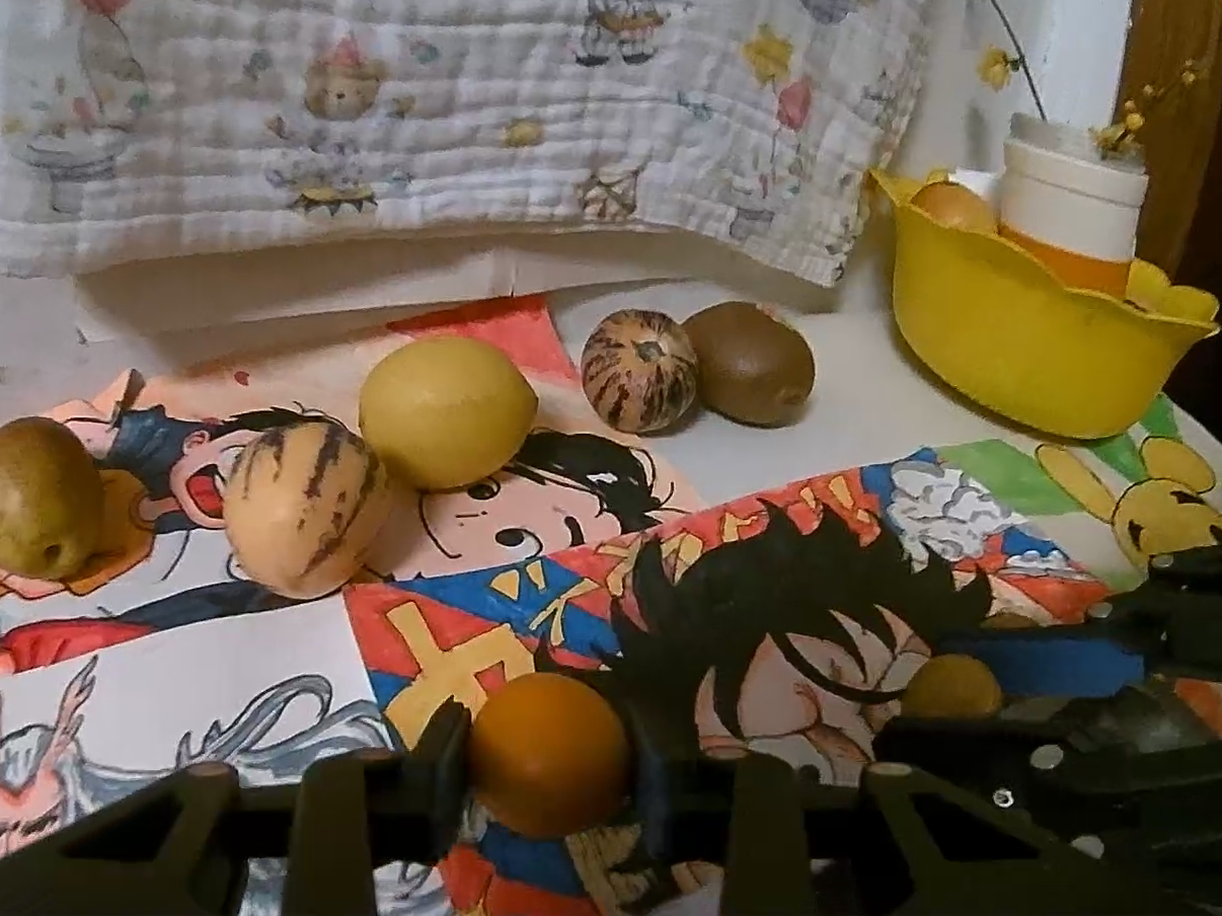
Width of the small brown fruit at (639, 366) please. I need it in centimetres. Close to 4.6 centimetres.
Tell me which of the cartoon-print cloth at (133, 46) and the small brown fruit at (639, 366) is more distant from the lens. I'd go with the small brown fruit.
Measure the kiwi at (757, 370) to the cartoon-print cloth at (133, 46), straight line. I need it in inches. Close to 10.6 inches.
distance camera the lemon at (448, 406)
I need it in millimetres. I'd estimate 250 millimetres.
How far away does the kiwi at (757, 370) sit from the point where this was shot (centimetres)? Roughly 30.2 centimetres.
